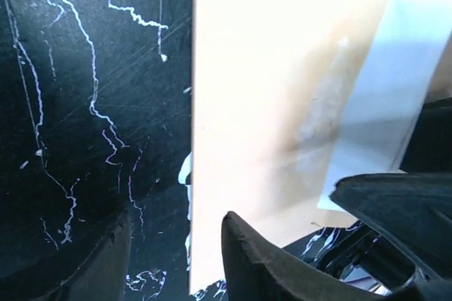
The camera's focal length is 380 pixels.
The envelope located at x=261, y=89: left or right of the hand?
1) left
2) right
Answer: 2) right
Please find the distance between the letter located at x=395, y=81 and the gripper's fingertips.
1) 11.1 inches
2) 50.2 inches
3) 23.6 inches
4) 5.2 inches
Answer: 4) 5.2 inches
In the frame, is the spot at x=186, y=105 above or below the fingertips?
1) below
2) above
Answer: 2) above
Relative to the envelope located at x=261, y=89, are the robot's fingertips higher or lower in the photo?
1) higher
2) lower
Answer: 2) lower
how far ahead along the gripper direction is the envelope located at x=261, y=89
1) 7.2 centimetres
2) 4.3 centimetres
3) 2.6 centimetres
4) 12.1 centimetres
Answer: 2) 4.3 centimetres
